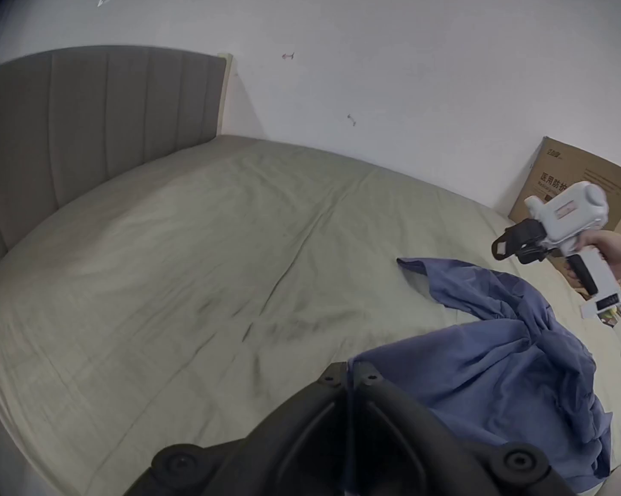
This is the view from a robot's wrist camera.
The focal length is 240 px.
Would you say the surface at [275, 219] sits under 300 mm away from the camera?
No.
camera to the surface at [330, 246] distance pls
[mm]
393 mm.
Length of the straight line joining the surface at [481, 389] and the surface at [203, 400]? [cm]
27.6 cm.
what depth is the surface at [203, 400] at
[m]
0.172 m.
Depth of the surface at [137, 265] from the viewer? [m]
0.283 m.
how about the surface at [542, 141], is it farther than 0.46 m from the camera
Yes.
